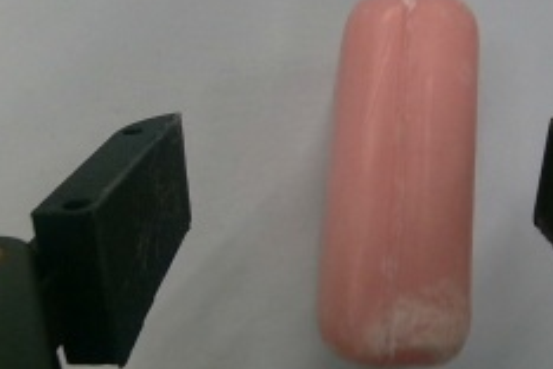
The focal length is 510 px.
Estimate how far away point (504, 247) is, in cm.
15.2
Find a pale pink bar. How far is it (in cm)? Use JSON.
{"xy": [398, 218], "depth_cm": 9.8}
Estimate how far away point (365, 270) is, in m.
0.096
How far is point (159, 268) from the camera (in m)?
0.093
